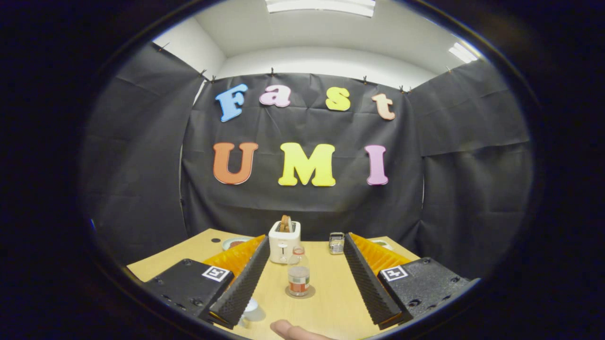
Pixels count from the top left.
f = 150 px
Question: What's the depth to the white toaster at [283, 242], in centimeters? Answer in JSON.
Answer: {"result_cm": 53.7}

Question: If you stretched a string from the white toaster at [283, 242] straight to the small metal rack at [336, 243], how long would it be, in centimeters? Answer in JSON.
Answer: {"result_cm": 27.7}

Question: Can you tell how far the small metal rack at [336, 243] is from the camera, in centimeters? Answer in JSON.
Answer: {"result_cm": 66.7}

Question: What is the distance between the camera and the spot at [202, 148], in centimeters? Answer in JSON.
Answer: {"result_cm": 91.7}

